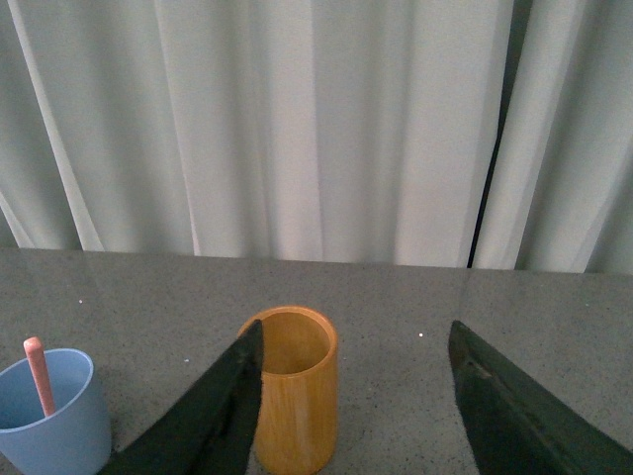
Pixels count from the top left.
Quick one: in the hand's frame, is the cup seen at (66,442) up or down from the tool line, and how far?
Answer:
Down by 0.207 meters
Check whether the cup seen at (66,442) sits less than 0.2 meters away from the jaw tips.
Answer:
No
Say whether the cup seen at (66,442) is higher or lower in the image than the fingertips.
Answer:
Lower
